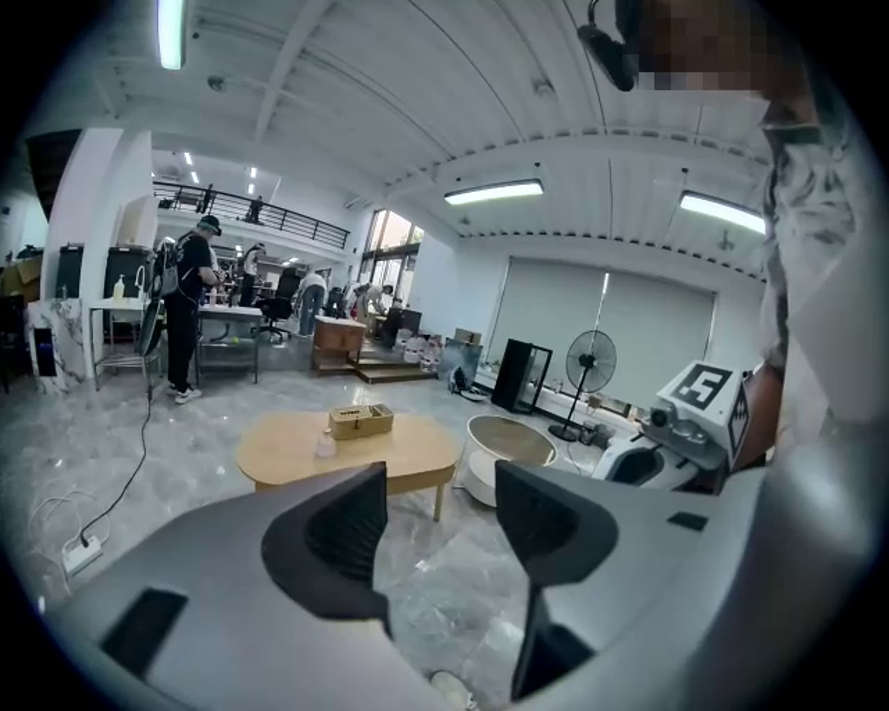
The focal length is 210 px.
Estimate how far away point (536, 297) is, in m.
3.689
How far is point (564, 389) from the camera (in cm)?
334.2
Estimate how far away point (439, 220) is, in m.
3.819
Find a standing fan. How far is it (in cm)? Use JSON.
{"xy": [591, 363], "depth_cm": 250.5}
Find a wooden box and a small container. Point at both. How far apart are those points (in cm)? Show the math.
Wooden box: pixel (360, 420), depth: about 93.5 cm
Small container: pixel (325, 445), depth: about 76.9 cm
Difference across the image: about 11.7 cm
Depth difference = 93.5 - 76.9 = 16.6 cm
Straight-line distance = sqrt(difference across the image^2 + depth difference^2) = sqrt(11.7^2 + 16.6^2) = 20.3 cm
